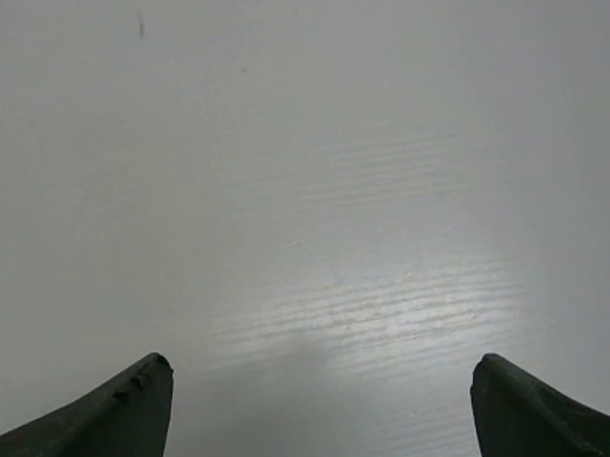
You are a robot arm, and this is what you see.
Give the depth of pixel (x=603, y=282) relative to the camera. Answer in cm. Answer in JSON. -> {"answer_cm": 29.0}
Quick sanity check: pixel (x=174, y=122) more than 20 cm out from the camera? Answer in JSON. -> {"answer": true}
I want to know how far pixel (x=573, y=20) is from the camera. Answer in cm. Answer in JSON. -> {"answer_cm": 32.1}
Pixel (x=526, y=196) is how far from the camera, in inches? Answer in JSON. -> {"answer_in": 11.8}
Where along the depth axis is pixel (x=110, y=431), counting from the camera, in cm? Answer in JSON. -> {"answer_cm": 10.4}
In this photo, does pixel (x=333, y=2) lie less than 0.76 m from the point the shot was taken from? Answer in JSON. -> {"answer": true}
